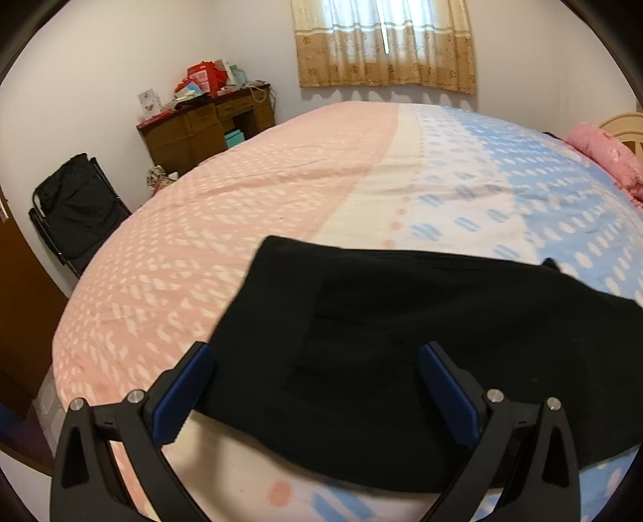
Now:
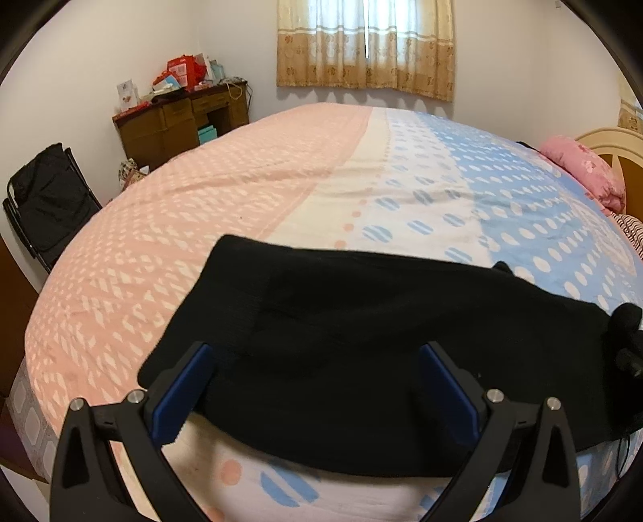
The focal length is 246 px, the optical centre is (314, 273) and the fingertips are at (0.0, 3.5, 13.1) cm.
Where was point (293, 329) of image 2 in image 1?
[351, 340]
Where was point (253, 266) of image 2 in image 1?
[303, 271]
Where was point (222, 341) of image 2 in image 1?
[276, 352]
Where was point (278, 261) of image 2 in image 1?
[332, 263]
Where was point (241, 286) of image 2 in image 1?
[291, 293]
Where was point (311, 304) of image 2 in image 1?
[368, 312]
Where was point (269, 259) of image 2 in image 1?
[322, 260]
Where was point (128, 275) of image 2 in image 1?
[162, 281]
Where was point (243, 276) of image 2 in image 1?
[293, 281]
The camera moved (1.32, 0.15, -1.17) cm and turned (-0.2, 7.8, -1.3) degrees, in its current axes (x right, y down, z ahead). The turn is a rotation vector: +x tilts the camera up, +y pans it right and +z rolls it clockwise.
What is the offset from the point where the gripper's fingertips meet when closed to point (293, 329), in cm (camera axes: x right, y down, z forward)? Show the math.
In image 1: (351, 340)
Lens distortion: small
Corrected for the turn = (351, 340) rotated by (0.2, -7.8, 1.3) degrees = (316, 339)
Shift in x = 316 − 293 = 23 px
Pixels from centre = 316 − 314 = 2 px
Depth = (focal length × move right − pixels from centre × move ahead) / shift = (246 × 1.32 − 2 × (-1.17)) / 23 = (324.72 − (-2.34)) / 23 = 327.06 / 23 = 14.2 cm
Right of the camera = (x − centre x) × depth / focal length = (293 − 314) × 14.2 / 246 = -1.2 cm
Down from the camera = (y − centre y) × depth / focal length = (329 − 273) × 14.2 / 246 = 3.2 cm
From the fingertips = (right, down, depth) − fingertips = (-1.2, 3.2, 14.2) − (0.0, 3.5, 13.1) = (-1.2, -0.3, 1.1) cm
Is that point where the fingertips would close? maybe
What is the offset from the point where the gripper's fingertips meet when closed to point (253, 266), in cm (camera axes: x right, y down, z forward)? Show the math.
In image 1: (303, 271)
Lens distortion: small
Corrected for the turn = (303, 271) rotated by (0.2, -7.8, 1.3) degrees = (269, 269)
Shift in x = 269 − 253 = 16 px
Pixels from centre = 269 − 314 = -45 px
Depth = (focal length × move right − pixels from centre × move ahead) / shift = (246 × 1.32 − (-45) × (-1.17)) / 16 = (324.72 − 52.65) / 16 = 272.07 / 16 = 17.0 cm
Right of the camera = (x − centre x) × depth / focal length = (253 − 314) × 17.0 / 246 = -4.2 cm
Down from the camera = (y − centre y) × depth / focal length = (266 − 273) × 17.0 / 246 = -0.5 cm
From the fingertips = (right, down, depth) − fingertips = (-4.2, -0.5, 17.0) − (0.0, 3.5, 13.1) = (-4.2, -4.0, 3.9) cm
Is that point where the fingertips would close? no
